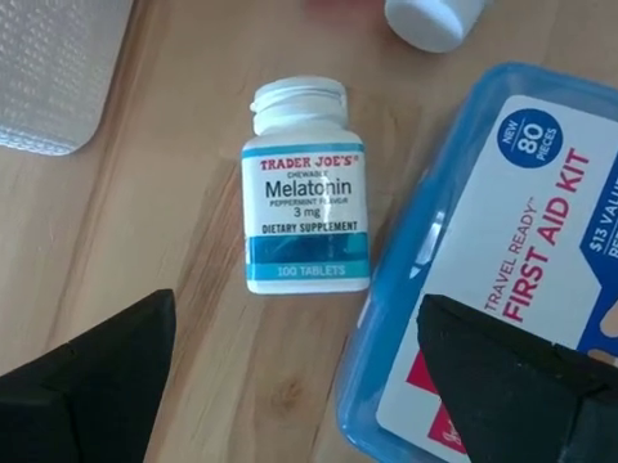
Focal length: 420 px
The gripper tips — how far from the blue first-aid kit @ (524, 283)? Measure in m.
0.089 m

